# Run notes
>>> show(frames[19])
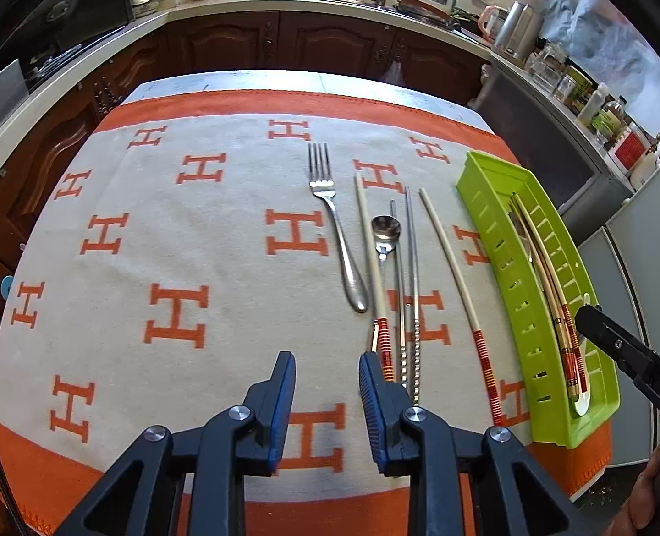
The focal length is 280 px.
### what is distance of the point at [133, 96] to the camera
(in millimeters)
326 mm

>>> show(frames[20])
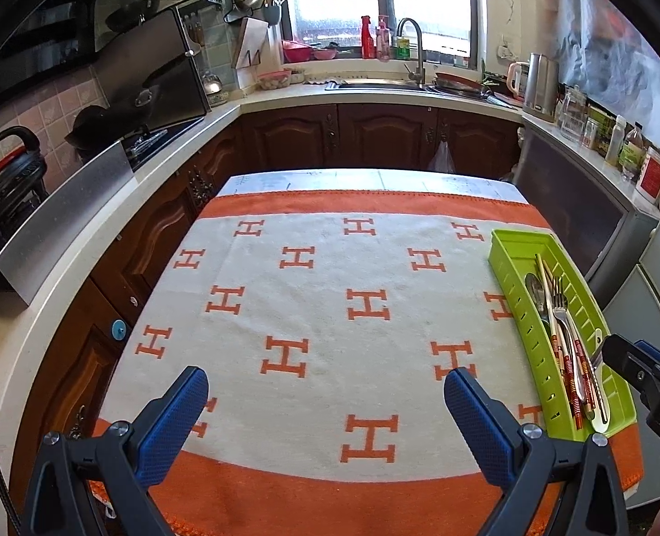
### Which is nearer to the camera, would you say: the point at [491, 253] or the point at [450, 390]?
The point at [450, 390]

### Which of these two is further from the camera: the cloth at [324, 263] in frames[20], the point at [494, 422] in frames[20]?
The cloth at [324, 263] in frames[20]

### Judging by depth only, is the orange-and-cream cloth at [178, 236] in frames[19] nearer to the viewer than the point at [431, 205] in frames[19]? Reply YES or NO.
YES

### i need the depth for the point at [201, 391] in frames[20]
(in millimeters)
100 mm

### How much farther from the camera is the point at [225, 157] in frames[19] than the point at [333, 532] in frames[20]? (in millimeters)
105 mm

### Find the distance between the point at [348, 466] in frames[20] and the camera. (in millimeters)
193 mm

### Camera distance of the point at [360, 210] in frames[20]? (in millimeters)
459 mm

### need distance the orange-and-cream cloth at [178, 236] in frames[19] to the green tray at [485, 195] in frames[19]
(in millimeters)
279 mm

